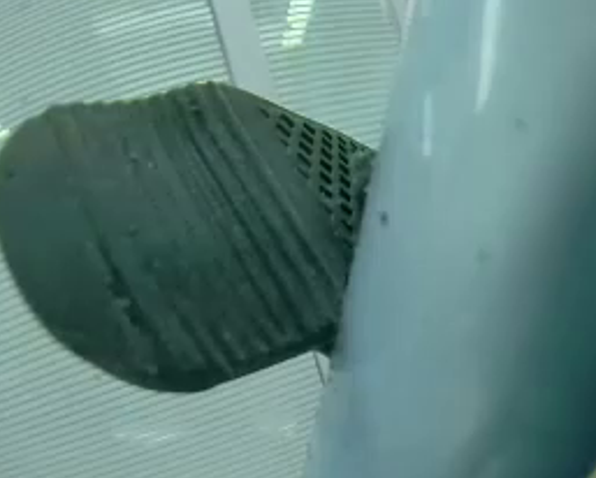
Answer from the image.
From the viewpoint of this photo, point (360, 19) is ninety-five centimetres away.
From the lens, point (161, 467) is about seventy-eight centimetres away.
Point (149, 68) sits eighty-four centimetres from the camera.
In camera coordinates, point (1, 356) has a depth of seventy-three centimetres.
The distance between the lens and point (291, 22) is ninety-one centimetres.
